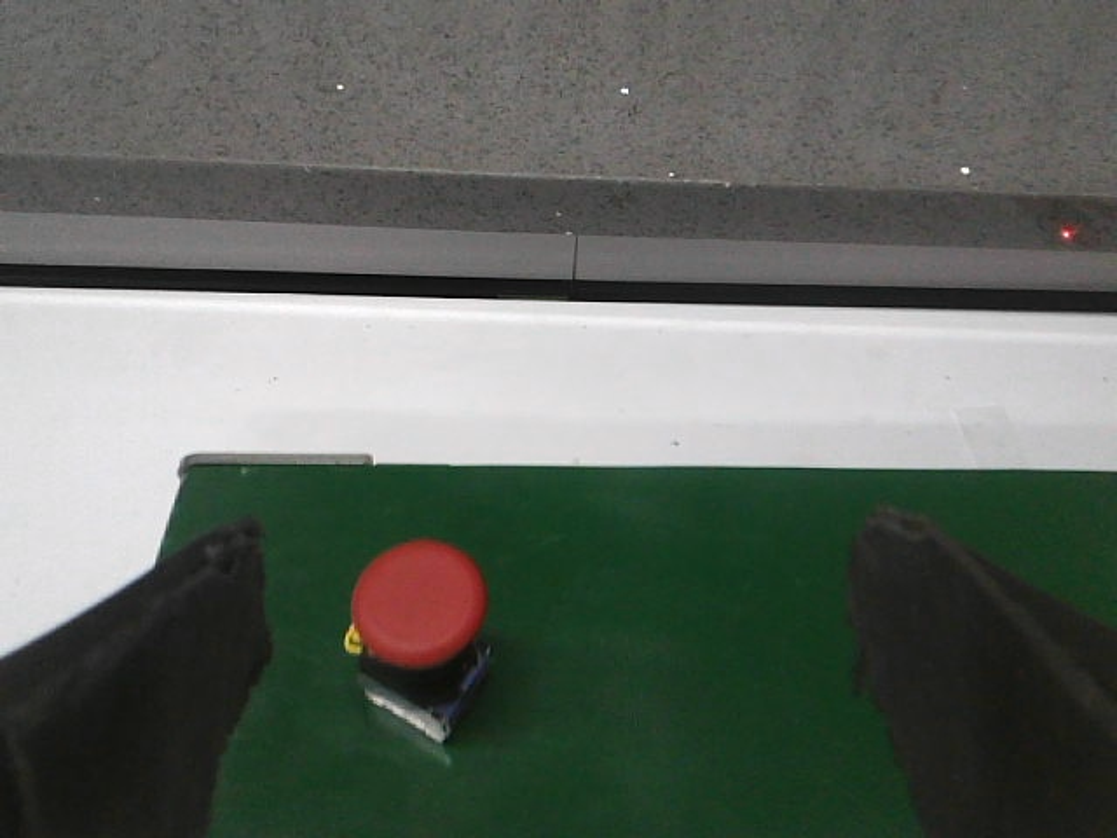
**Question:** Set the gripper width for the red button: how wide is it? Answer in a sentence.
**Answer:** It measures about 4.0 centimeters.

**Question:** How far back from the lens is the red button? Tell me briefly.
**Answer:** About 26.1 centimeters.

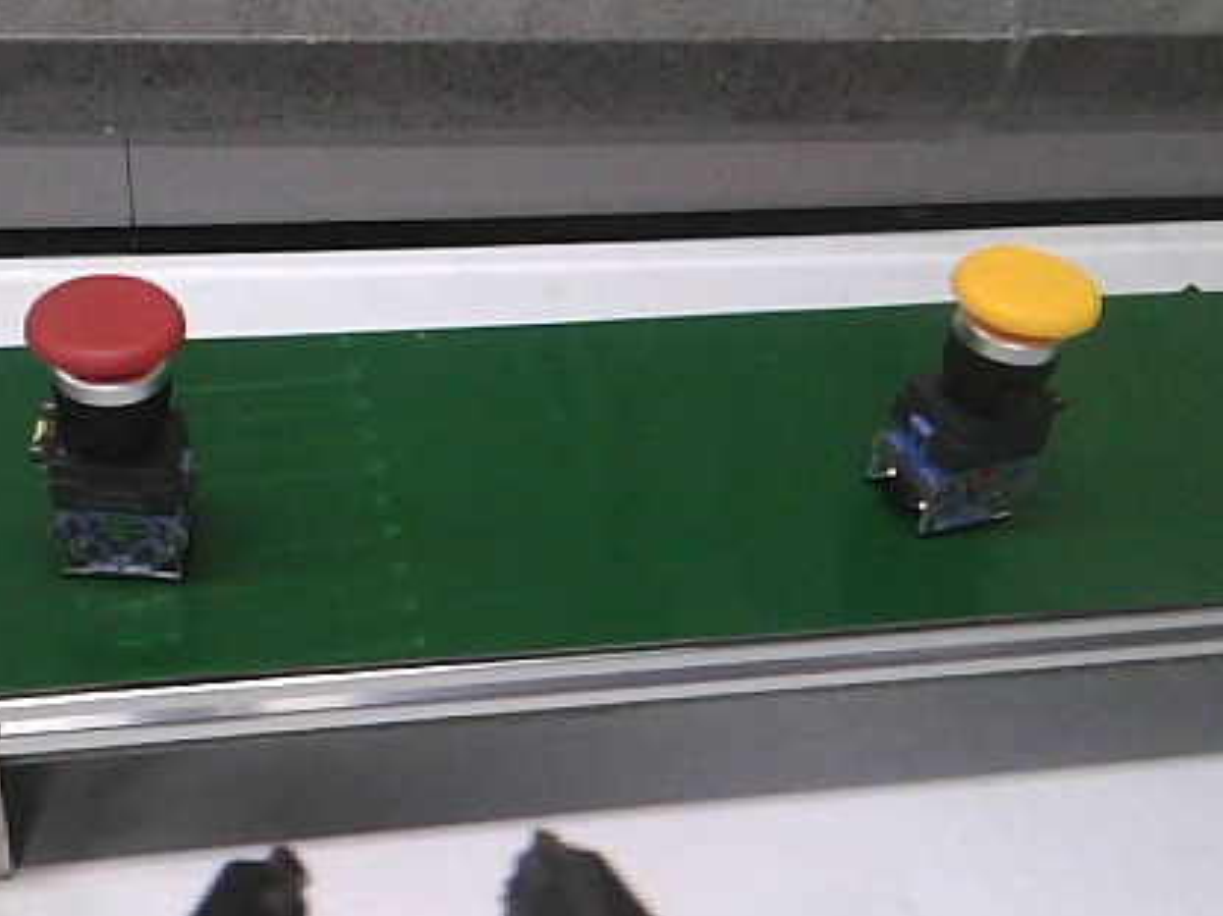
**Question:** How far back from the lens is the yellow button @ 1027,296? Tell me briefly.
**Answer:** About 38.3 centimeters.

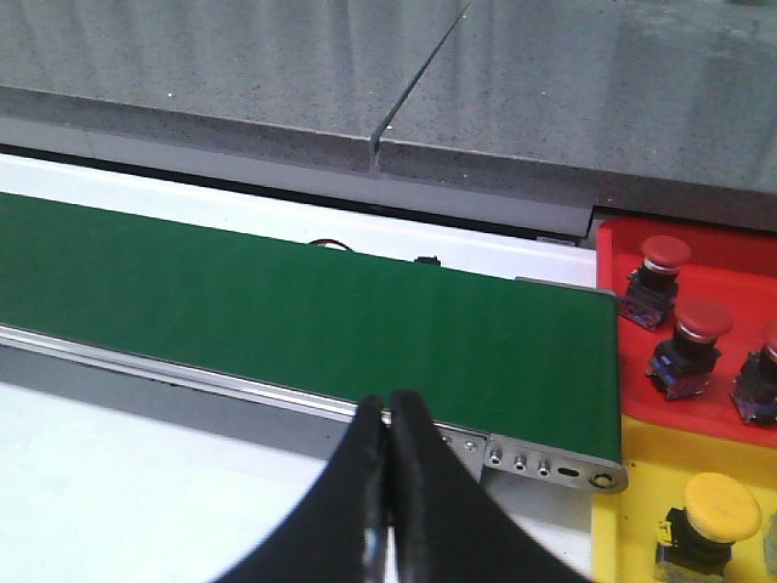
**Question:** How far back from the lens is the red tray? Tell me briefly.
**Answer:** About 57.9 centimeters.

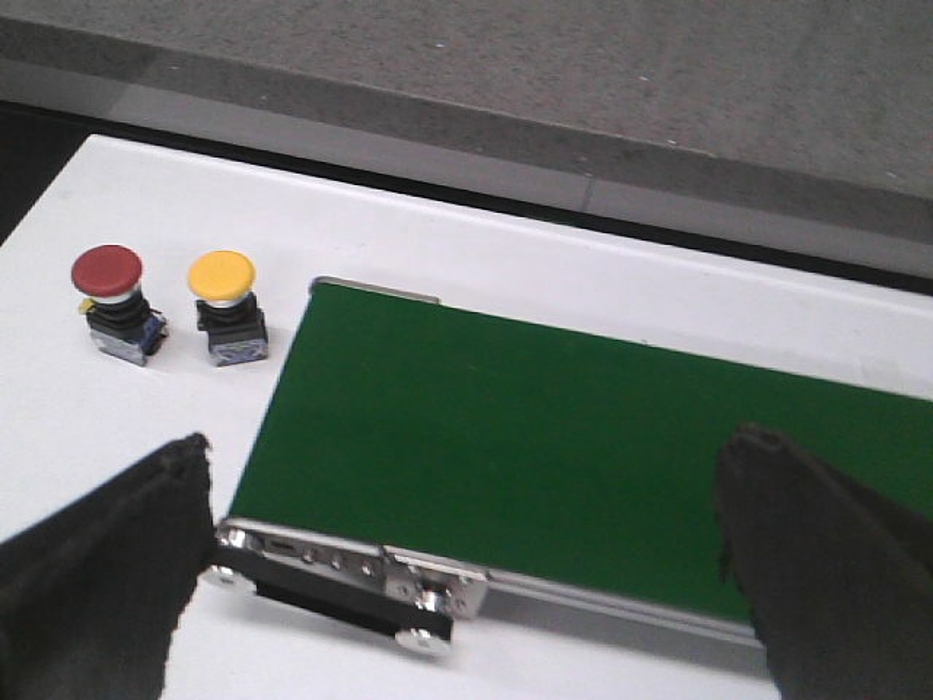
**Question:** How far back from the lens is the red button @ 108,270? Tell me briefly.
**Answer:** About 41.7 centimeters.

